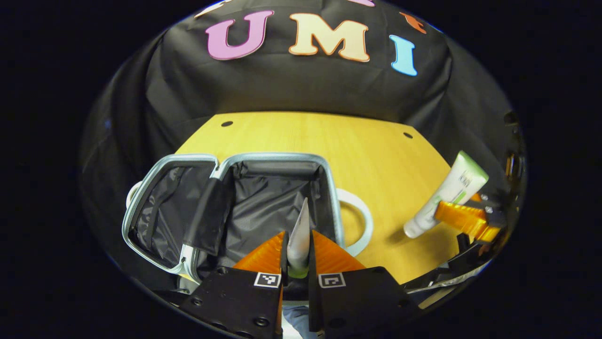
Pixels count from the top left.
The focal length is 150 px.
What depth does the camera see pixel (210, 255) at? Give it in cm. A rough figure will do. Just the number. 20
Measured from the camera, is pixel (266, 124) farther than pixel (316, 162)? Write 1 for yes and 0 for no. 1
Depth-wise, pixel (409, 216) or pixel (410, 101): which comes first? pixel (409, 216)
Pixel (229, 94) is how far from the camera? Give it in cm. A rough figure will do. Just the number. 56
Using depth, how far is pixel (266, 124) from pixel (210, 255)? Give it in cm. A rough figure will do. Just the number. 55
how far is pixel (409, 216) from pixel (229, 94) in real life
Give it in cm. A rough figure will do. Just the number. 85
